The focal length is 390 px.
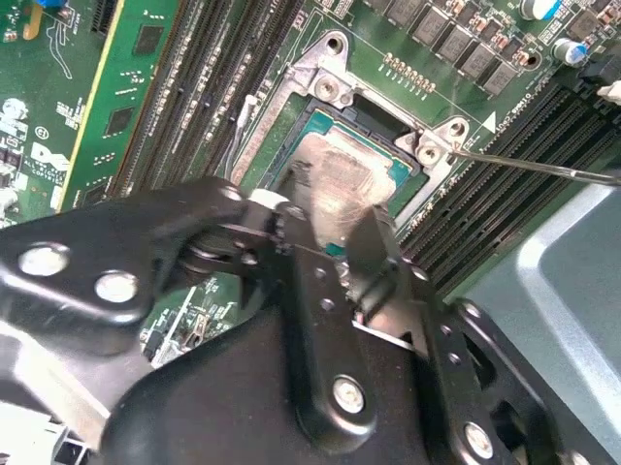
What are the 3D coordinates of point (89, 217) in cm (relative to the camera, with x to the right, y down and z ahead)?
(-4.2, -0.3, 7.4)

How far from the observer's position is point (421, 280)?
0.392ft

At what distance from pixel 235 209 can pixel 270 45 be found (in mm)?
64

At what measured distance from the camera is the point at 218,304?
203mm

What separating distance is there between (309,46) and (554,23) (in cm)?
8.2

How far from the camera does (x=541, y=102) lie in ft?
0.458

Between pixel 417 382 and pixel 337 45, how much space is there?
0.361 ft

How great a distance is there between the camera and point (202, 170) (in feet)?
0.516

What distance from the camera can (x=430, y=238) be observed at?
6.83 inches

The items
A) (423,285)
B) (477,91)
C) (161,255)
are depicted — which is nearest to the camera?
(161,255)

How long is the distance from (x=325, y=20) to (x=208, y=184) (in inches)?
2.74

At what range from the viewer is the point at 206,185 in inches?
4.17

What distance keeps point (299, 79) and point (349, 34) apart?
2.3cm

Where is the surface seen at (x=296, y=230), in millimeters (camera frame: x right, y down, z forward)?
(-3, 0, 106)

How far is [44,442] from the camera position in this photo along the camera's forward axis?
0.209m

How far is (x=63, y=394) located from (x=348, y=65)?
0.411ft

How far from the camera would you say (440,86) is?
13.8 centimetres

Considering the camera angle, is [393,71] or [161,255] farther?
[393,71]

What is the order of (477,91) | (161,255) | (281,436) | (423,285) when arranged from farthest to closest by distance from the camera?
(477,91) > (423,285) > (161,255) > (281,436)

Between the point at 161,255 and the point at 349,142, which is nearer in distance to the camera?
the point at 161,255

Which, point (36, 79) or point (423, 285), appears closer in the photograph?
point (423, 285)

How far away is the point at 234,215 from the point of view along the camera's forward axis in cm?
10.2

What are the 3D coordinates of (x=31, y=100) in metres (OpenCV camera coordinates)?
(-0.106, -0.050, 0.145)
